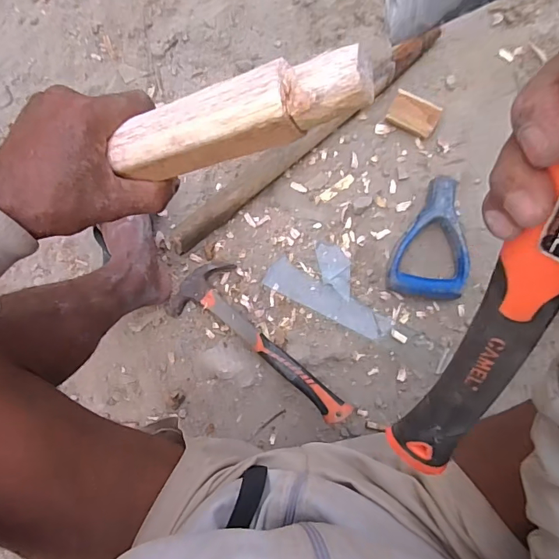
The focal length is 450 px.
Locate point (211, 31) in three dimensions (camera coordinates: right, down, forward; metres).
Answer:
(-0.116, -0.389, 0.781)

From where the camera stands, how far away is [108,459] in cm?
37.8

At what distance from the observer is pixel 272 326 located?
727 millimetres

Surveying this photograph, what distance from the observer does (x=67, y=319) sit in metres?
0.46

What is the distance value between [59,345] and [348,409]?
16.16 inches

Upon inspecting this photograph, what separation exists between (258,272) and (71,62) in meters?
0.46

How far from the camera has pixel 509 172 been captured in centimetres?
19.5

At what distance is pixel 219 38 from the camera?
78.2 cm

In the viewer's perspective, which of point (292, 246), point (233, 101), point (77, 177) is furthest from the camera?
point (292, 246)

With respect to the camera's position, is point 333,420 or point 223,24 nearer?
point 333,420

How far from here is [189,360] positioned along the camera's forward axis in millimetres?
716

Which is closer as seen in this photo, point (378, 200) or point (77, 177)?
point (77, 177)

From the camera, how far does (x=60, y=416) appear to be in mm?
362

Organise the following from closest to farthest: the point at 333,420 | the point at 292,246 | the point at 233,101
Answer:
1. the point at 233,101
2. the point at 333,420
3. the point at 292,246

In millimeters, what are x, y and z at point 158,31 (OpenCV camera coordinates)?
(-202, -389, 775)

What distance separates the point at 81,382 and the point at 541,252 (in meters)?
0.70

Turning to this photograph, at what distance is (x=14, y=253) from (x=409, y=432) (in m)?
0.30

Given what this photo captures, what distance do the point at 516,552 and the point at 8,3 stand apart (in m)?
1.02

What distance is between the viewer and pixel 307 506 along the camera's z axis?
38.2 cm

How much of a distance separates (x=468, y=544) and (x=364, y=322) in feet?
1.26

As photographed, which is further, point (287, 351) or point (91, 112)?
point (287, 351)

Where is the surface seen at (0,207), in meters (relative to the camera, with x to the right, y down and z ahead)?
(-0.169, -0.040, 0.268)

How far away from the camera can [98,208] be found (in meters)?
0.30
